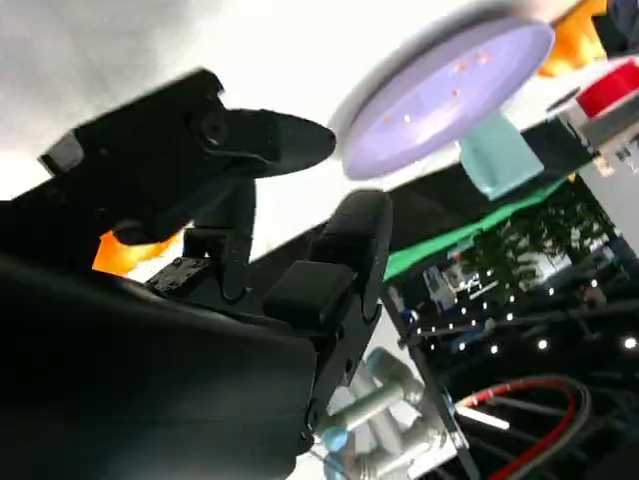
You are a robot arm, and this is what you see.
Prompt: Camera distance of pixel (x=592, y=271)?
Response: Around 426.8 centimeters.

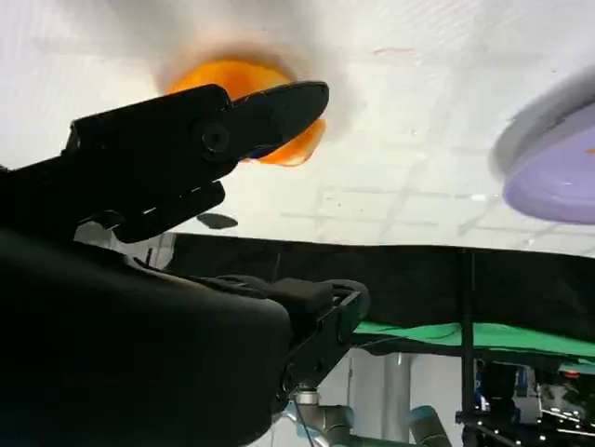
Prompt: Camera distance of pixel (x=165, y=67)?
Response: Around 21.9 centimeters.

